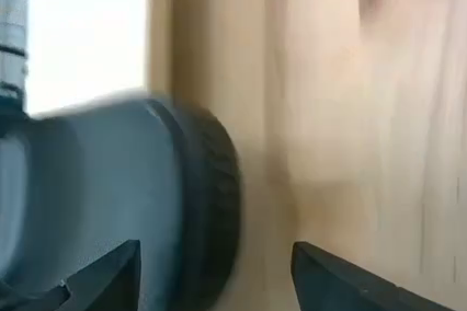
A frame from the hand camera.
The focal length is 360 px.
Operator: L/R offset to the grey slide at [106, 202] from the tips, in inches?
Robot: left 1.6 in
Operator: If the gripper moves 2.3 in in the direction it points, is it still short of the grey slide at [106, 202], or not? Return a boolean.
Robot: false
